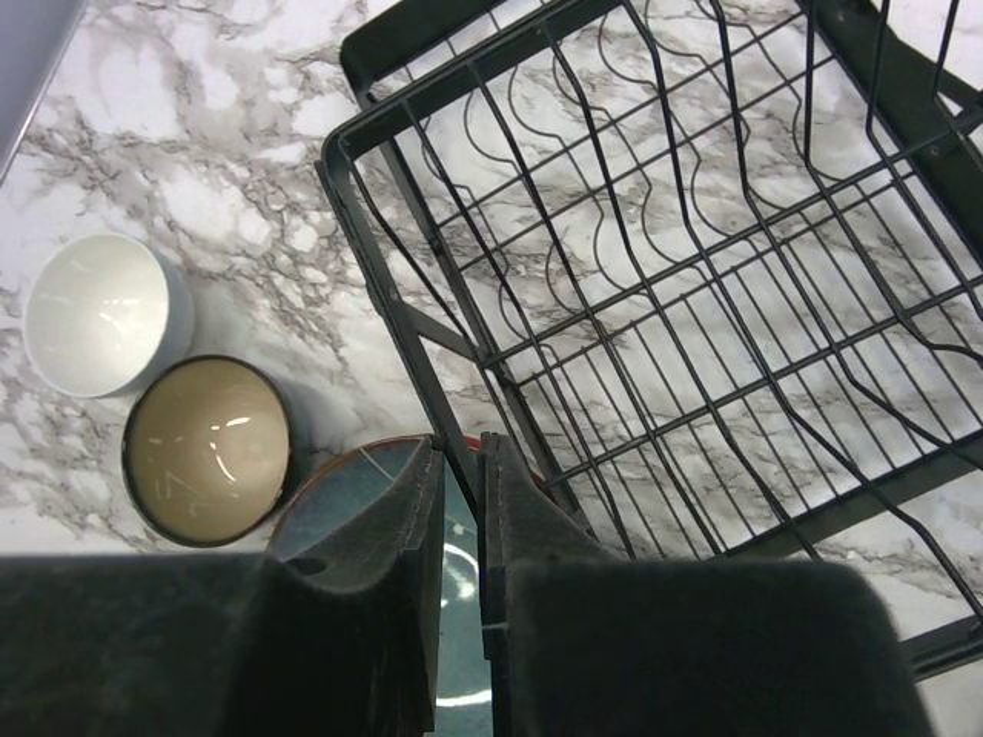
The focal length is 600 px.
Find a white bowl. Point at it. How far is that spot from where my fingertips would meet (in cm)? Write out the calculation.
Where the fingertips would meet: at (472, 452), depth ≈ 14.9 cm
White bowl: at (111, 310), depth ≈ 44.8 cm
Ahead = object depth - fingertip depth = 44.8 - 14.9 = 29.9 cm
Right of the fingertips ≈ -28.3 cm
Down from the fingertips ≈ -6.6 cm
Straight-line distance = √(ahead² + right² + down²) = √(29.9² + (-28.3)² + (-6.6)²) = 41.7 cm
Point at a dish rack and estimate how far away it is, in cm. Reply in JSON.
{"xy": [670, 234], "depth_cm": 41.1}
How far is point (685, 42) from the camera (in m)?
0.423
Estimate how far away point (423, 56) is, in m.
0.442
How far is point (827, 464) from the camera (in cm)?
37.8
